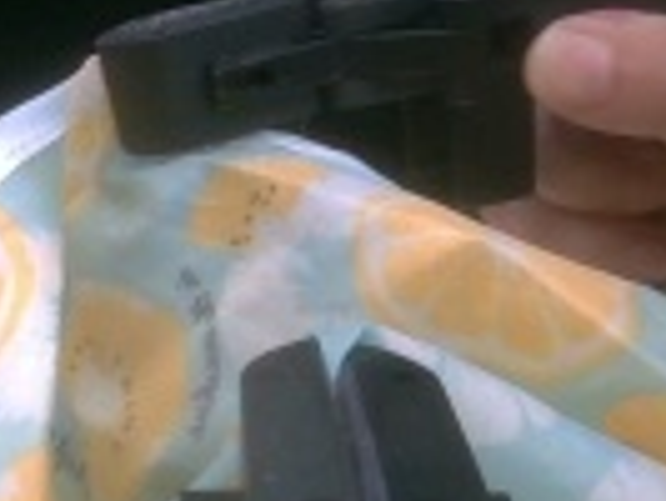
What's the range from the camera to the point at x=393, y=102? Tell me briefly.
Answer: Estimated at 8.8 inches.
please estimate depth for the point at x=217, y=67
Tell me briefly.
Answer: About 7.8 inches from the camera.
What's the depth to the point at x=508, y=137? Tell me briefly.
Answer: About 9.1 inches.
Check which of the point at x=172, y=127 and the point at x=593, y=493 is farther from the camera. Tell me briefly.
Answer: The point at x=172, y=127 is the farther one.
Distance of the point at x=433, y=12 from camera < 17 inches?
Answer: Yes
